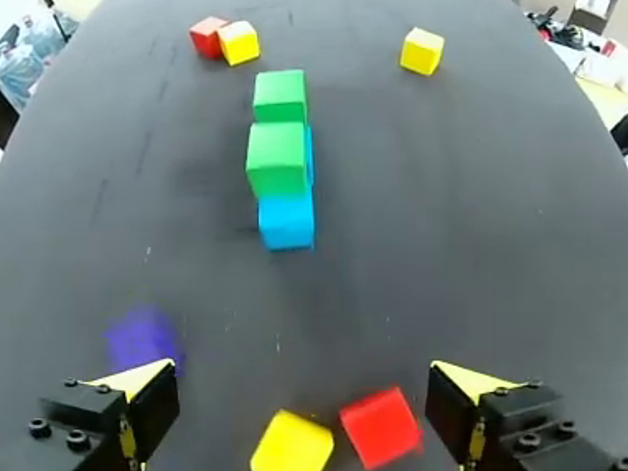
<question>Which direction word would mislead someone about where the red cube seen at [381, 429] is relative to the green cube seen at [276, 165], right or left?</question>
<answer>Left.</answer>
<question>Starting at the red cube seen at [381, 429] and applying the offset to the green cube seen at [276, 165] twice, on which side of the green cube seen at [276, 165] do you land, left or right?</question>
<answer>Left.</answer>
